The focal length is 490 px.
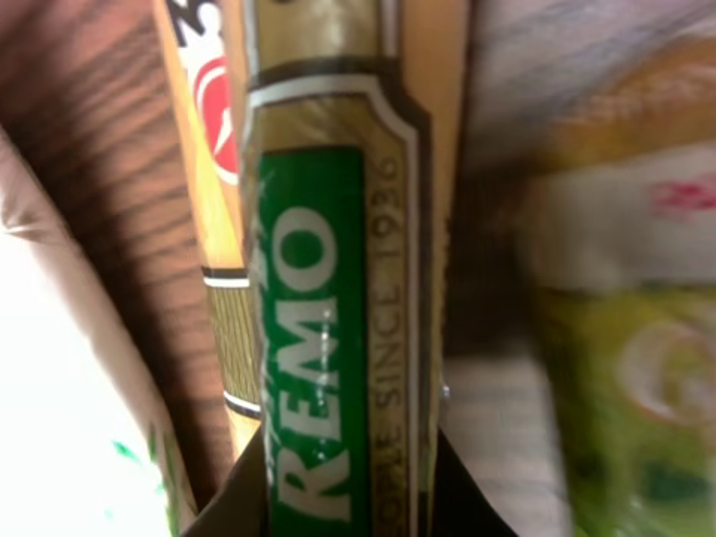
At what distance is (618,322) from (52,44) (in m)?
0.161

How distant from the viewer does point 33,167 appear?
147 mm

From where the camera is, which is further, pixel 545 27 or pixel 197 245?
pixel 197 245

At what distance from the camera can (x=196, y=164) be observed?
112 mm

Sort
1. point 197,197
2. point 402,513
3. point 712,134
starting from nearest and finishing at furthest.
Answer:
point 402,513 < point 712,134 < point 197,197

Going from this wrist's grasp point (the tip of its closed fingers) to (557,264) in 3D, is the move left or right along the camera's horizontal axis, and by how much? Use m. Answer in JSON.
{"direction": "right", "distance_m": 0.044}

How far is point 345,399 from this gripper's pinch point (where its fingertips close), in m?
0.042

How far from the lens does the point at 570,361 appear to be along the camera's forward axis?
0.347 ft

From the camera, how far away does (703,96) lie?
88 mm

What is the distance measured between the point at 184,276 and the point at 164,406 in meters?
0.038

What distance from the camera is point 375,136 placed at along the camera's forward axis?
5.6 cm

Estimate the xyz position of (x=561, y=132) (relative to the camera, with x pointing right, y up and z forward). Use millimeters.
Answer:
(41, 27, 97)

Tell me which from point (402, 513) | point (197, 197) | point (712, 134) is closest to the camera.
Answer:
point (402, 513)

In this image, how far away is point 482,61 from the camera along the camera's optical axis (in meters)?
0.099

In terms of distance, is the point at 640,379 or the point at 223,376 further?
the point at 223,376

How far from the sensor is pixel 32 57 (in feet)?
0.451

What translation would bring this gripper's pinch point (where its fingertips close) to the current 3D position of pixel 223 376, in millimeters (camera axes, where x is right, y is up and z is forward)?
(-34, 6, 32)

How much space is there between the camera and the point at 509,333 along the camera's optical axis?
0.363ft

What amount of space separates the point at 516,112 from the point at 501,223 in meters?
0.023

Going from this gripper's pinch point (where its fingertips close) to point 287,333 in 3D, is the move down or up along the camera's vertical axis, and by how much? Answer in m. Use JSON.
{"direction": "up", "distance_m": 0.027}

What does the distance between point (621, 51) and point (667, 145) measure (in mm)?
20

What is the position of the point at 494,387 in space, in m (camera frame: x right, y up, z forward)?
(0.032, -0.028, 0.115)

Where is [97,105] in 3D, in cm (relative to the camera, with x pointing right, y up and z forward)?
(-7.3, 4.6, 13.4)

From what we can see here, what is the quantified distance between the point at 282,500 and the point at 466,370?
0.215 ft

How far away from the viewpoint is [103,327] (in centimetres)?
12.4

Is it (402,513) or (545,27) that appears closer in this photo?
(402,513)

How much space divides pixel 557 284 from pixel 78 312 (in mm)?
114
